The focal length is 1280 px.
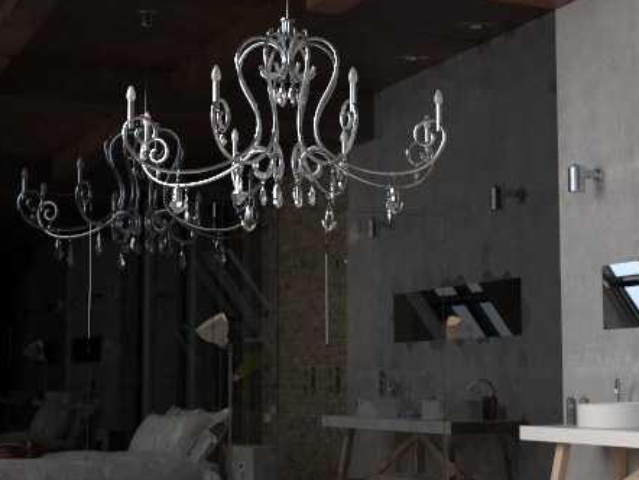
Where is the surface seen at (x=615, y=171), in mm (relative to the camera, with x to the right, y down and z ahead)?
(1731, -403, 7399)

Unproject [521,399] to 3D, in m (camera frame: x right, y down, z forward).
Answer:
(1.22, 0.97, 7.68)

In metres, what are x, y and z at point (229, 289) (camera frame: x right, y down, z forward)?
(-0.49, 0.27, 7.03)

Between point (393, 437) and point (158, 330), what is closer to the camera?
point (158, 330)

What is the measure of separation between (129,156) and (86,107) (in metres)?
0.33

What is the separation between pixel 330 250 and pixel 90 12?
182 cm

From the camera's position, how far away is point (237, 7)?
722 centimetres

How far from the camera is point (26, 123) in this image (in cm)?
670

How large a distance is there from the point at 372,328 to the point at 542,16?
7.61 ft

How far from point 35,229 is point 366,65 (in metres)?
2.13

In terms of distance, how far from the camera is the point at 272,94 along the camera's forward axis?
579 cm

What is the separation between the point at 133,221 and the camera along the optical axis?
6.87 metres

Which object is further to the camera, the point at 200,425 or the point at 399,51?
the point at 399,51

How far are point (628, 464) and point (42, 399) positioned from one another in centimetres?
322

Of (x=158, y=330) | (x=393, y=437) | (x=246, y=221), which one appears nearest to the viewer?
(x=246, y=221)

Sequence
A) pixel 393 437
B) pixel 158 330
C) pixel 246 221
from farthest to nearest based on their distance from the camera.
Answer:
pixel 393 437, pixel 158 330, pixel 246 221

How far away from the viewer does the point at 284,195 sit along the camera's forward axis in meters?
7.21

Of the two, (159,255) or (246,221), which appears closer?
(246,221)

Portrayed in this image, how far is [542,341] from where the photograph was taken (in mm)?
7785

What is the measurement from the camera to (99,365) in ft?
22.0

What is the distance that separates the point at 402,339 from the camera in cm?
741

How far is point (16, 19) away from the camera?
6732 mm

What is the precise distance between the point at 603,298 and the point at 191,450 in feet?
8.31
